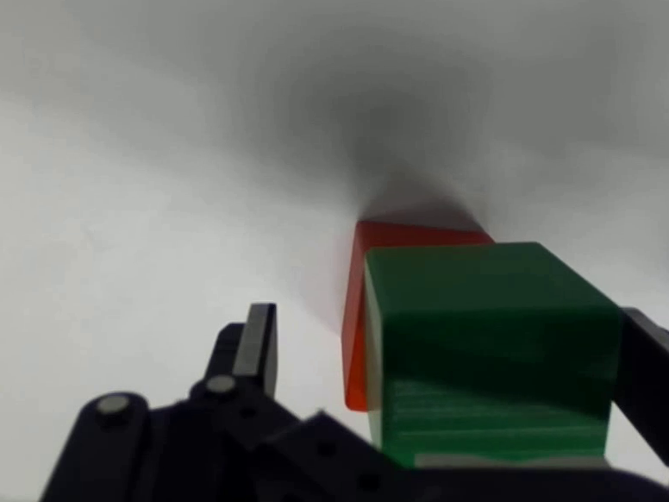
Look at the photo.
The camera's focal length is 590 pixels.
Who is nearer to the camera, point (640, 182) or the green block at pixel (497, 362)?
Answer:
the green block at pixel (497, 362)
Who is nearer to the camera, point (275, 417) or point (129, 21)?
Answer:
point (275, 417)
Who is nearer to the camera, point (308, 346) or point (364, 360)?
Answer:
point (364, 360)
Who is nearer to the camera, point (488, 324) or point (157, 313)?
Answer:
point (488, 324)
Based on this photo, what's the distance between point (364, 360) and the green block at pixel (497, 362)?
Answer:
approximately 0.065 m
Say how far point (129, 21) is from point (275, 417).
Answer:
approximately 0.151 m
